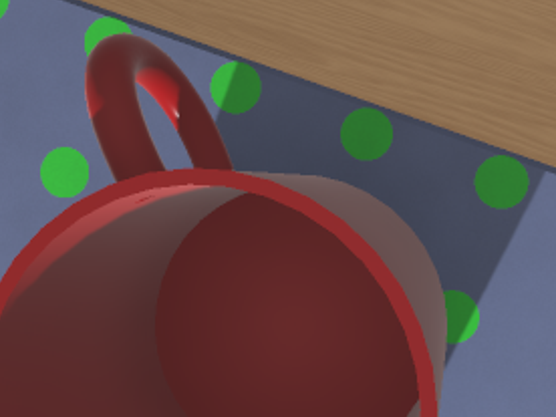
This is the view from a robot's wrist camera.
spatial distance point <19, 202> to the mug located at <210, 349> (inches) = 2.9
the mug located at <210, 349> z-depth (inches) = 8.7
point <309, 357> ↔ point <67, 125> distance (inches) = 3.9
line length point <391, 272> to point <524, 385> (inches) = 3.8
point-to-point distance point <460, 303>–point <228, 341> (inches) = 2.6
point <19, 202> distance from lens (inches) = 9.3
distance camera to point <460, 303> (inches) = 8.1
